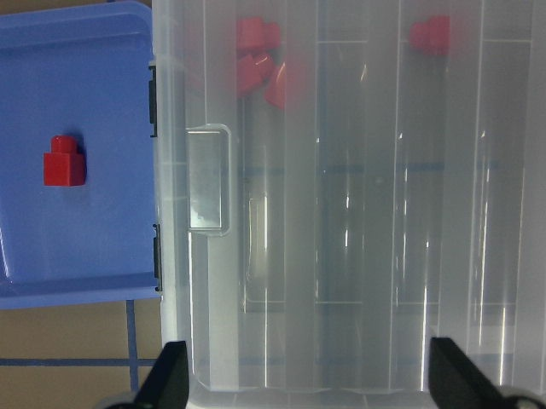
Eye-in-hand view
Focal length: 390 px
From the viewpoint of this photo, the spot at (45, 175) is 0.44 m away.
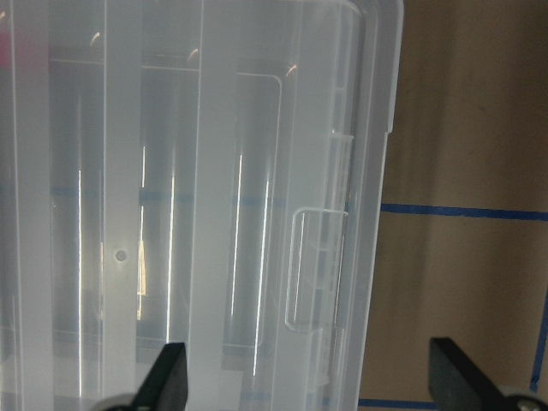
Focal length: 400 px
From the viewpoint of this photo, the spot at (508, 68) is 0.42 m away.
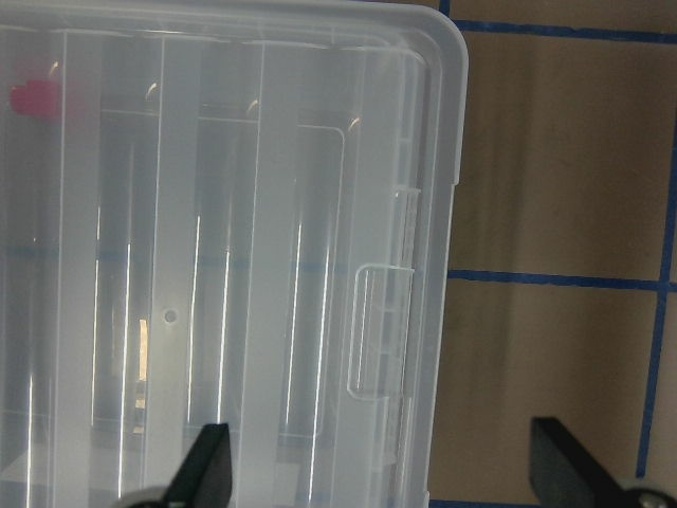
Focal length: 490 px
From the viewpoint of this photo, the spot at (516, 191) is 0.48 m away.
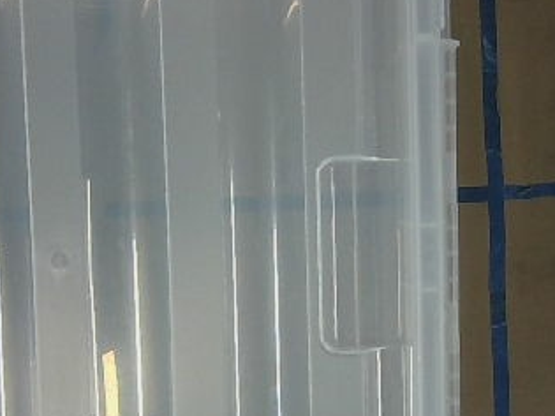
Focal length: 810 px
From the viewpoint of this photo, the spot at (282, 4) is 0.46 m away.
